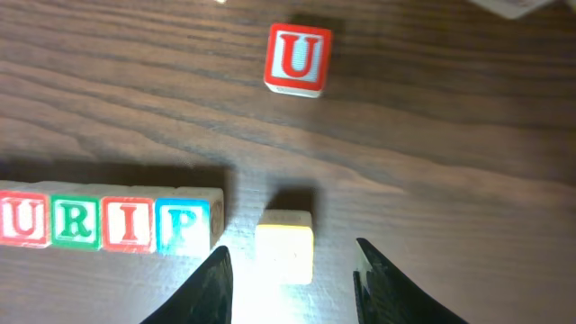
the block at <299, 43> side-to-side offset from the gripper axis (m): right 0.007
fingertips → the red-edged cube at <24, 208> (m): 0.158
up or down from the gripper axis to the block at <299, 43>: up
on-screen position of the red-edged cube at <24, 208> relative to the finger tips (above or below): above
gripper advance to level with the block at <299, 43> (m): 0.082
